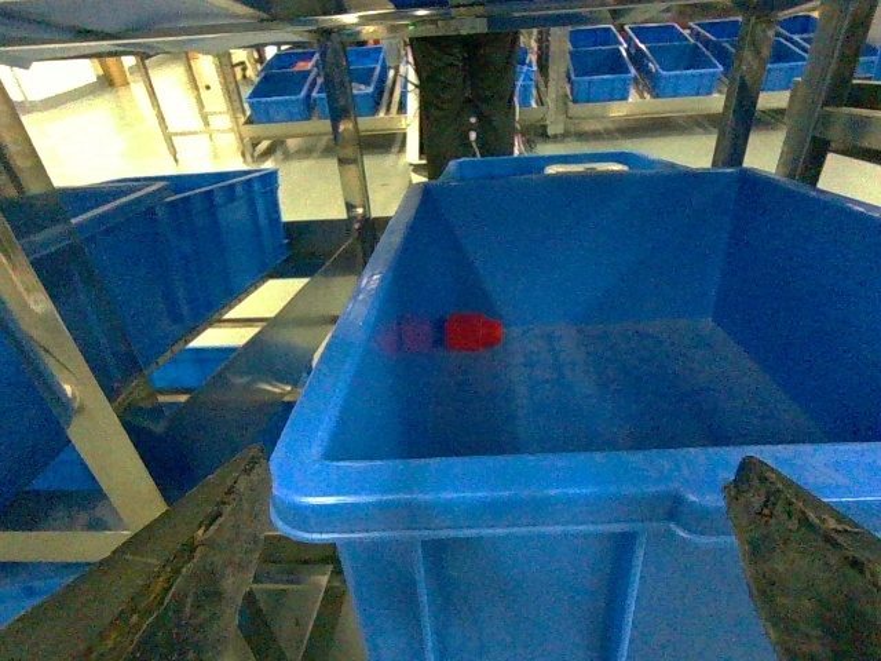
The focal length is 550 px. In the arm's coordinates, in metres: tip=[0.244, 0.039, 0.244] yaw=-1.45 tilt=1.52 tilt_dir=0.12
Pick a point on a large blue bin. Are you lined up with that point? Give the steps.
Large blue bin: pixel (515, 496)
Spot straight below the gripper: below the picture
Error right in the picture ≈ 0.005 m
Error up in the picture ≈ 0.035 m
Picture right, in the arm's axes = (cos(yaw), sin(yaw)) = (cos(-1.45), sin(-1.45)) = (0.121, -0.993)
Picture up, in the arm's axes = (-sin(yaw), cos(yaw)) = (0.993, 0.121)
Move = error right * picture right + error up * picture up = 0.005 * (0.121, -0.993) + 0.035 * (0.993, 0.121) = (0.035, -0.001) m
New position = tip + move = (0.244, 0.039) + (0.035, -0.001) = (0.279, 0.038) m
Distance to move = sqrt(0.035^2 + (-0.001)^2) = 0.035 m
Lined up (within 0.02 m)? 0.035 >= 0.02, so no
